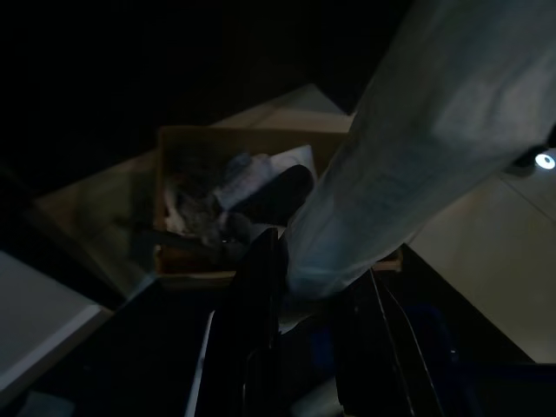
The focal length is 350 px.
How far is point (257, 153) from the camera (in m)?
0.622
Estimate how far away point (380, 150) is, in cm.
5.6
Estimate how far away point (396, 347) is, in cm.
6.7
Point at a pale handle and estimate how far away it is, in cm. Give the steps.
Pixel: (418, 147)
Endpoints: (356, 108), (483, 180)
Span in the image = sqrt((483 - 356)^2 + (180 - 108)^2) = 146 px
Actual span ≈ 2.3 cm
Depth = focal length * actual span / span in the image = 350 * 2.3 / 146 = 5.5 cm
